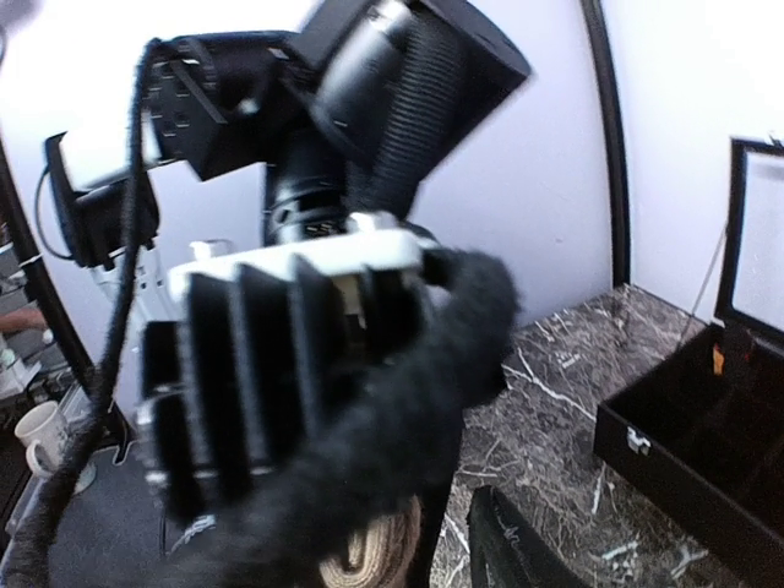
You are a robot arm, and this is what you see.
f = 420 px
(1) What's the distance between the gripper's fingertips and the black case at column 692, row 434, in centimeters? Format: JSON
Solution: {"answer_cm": 41.3}
